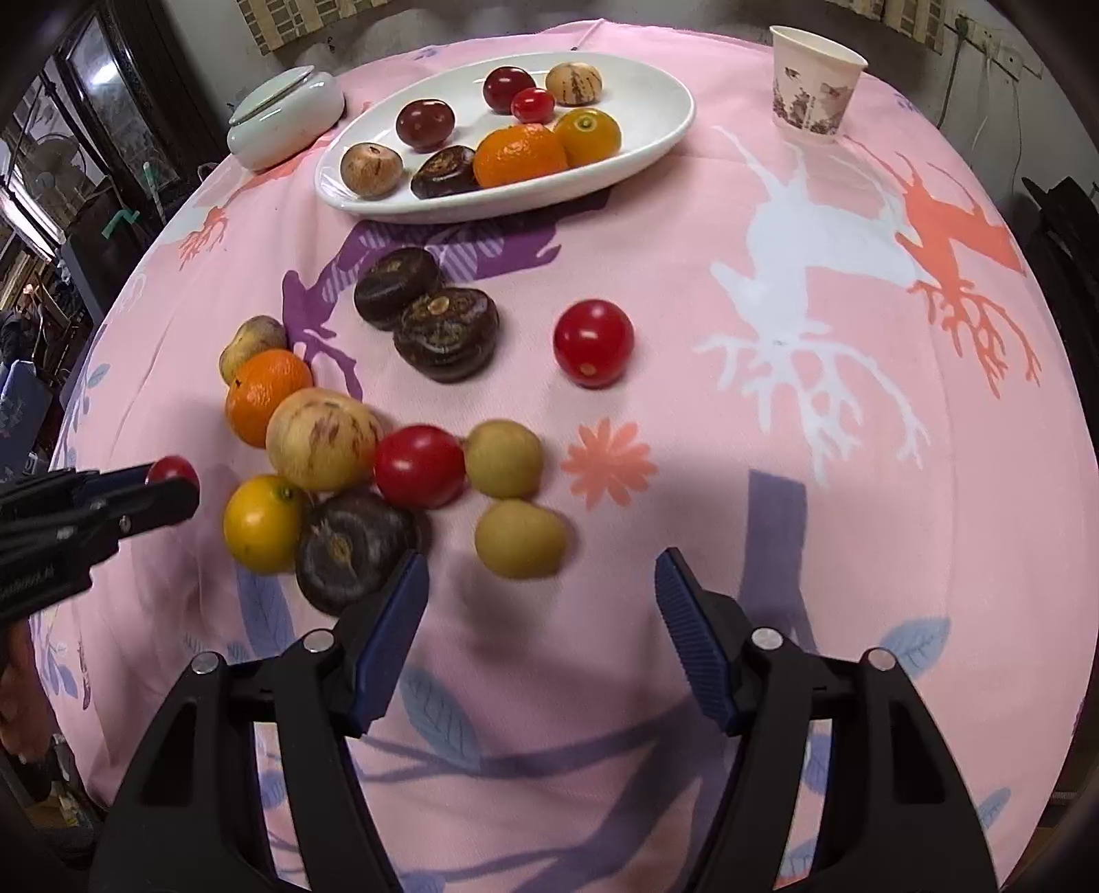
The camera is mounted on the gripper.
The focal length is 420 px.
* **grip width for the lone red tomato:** 3 cm
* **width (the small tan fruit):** 3 cm
